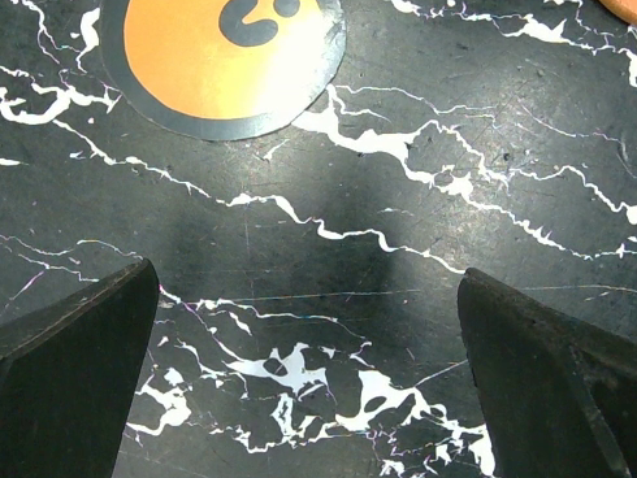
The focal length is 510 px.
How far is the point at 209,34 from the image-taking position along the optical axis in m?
0.187

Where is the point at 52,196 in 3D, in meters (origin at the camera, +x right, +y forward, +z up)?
(-0.104, 0.197, 0.017)

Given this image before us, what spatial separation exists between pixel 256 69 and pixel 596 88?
0.129 m

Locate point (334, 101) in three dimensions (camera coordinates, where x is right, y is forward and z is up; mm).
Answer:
(6, 191, 52)

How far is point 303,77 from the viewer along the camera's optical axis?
0.620ft

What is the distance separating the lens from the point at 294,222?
0.198m

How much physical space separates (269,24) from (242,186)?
2.43 inches

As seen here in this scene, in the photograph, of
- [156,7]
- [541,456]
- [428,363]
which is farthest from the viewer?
[428,363]

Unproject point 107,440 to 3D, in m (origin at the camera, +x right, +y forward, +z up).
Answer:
(-0.048, 0.117, -0.046)

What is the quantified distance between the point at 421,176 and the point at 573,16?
0.082 meters

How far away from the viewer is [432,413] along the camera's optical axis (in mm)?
210

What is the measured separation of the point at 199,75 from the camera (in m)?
0.189

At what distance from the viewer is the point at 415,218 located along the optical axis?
198 millimetres

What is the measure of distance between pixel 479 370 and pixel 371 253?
7.7 centimetres

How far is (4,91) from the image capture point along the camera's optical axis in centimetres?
19.1

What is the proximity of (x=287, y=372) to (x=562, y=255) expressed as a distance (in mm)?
118

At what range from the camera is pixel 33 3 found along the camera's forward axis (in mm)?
185

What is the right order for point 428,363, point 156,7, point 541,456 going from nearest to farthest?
1. point 541,456
2. point 156,7
3. point 428,363

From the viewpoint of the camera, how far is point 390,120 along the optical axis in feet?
0.631

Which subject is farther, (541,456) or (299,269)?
(299,269)

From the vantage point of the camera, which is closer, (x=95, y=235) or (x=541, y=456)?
(x=541, y=456)

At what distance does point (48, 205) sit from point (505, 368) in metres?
0.174
